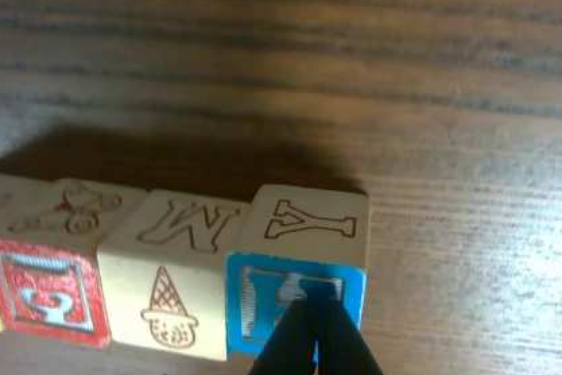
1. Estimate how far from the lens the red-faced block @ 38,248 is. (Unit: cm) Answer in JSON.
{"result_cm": 9.7}
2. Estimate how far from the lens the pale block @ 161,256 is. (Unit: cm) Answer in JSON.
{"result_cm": 9.4}
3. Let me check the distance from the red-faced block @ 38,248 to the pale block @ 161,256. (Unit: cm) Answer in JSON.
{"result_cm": 2.8}
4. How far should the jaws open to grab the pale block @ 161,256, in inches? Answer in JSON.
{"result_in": 1.1}
